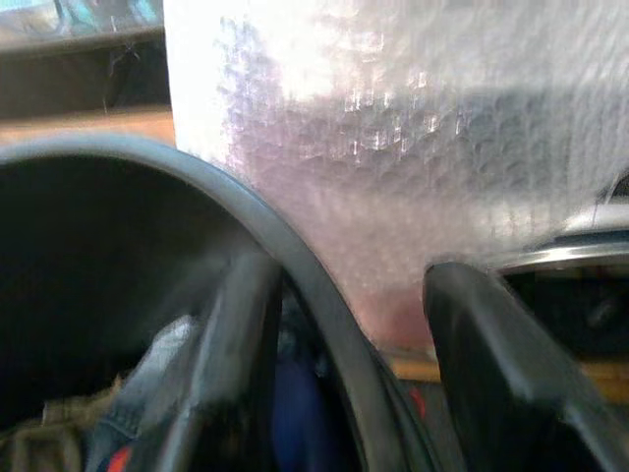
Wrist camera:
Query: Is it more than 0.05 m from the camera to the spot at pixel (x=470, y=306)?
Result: yes
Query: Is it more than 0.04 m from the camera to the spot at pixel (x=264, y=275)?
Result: yes
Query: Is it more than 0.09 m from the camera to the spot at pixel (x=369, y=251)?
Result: yes
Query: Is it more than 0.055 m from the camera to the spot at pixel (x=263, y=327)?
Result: yes
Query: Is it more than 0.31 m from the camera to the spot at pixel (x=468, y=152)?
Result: no
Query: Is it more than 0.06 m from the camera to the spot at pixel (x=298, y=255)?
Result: yes
